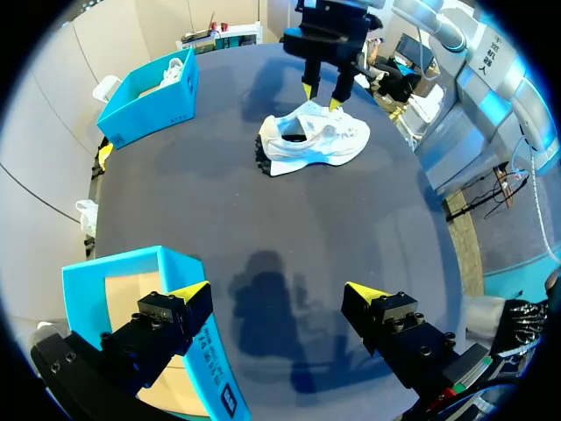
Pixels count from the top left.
The z-distance from the camera to the shoe at x=316, y=140 is 33 centimeters.
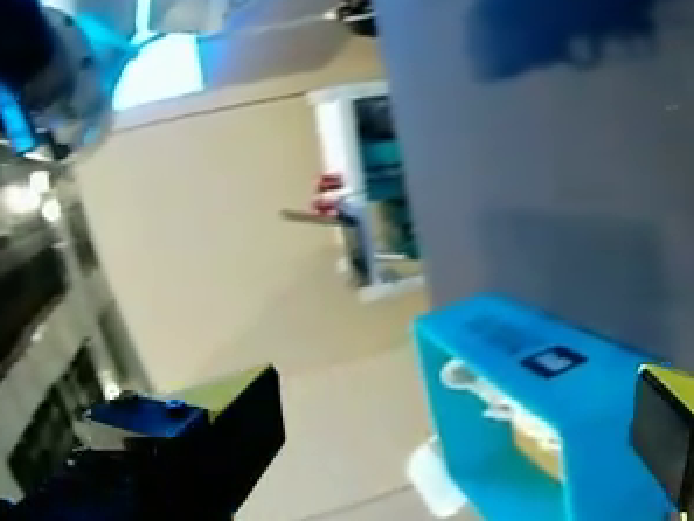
The z-distance from the camera to the surface at x=129, y=225 is 228 centimeters.
